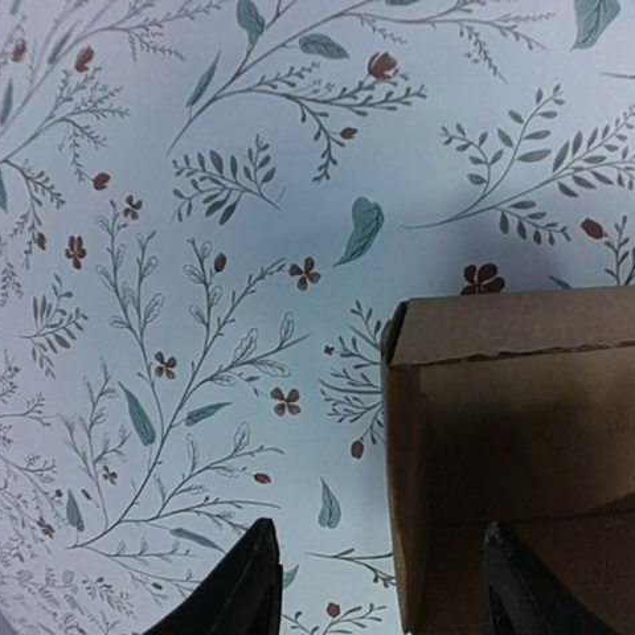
required lateral move for the cardboard at (602, 420): Right
the cardboard at (602, 420) forward distance from tips along the approach axis: 5.8 centimetres
